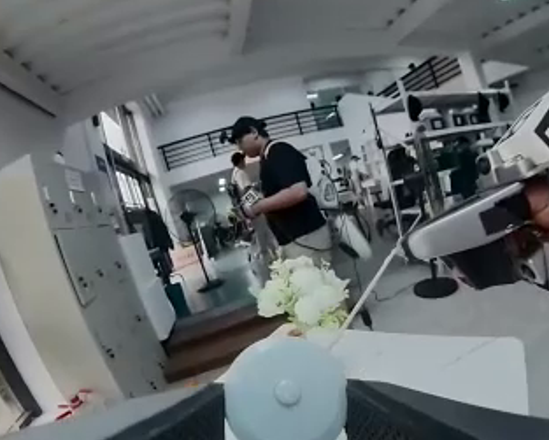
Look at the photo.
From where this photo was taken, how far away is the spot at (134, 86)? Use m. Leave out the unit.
2.42
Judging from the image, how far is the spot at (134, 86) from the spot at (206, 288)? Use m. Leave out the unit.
2.72
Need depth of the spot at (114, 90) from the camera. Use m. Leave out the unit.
2.40
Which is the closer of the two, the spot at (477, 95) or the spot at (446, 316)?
spot at (446, 316)
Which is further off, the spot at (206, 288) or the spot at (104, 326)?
spot at (206, 288)
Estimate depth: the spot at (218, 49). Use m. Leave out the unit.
2.51
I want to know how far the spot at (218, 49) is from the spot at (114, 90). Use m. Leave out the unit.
1.12
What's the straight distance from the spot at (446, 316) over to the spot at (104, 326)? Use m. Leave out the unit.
2.44
